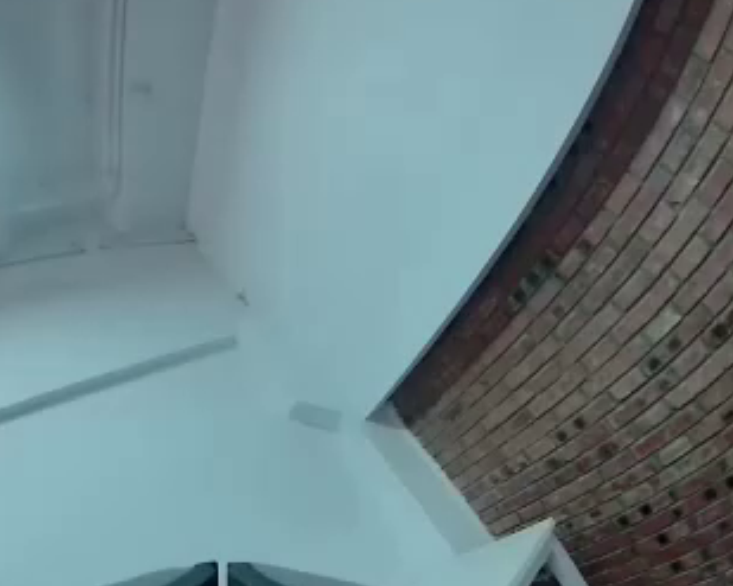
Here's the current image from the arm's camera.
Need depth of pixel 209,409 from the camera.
130.0 centimetres
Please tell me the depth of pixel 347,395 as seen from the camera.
148.6 centimetres
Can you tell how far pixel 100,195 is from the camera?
165.8 centimetres
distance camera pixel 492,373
124.6 centimetres
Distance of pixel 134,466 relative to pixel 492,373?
128.3 centimetres
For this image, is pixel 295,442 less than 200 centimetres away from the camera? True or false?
true
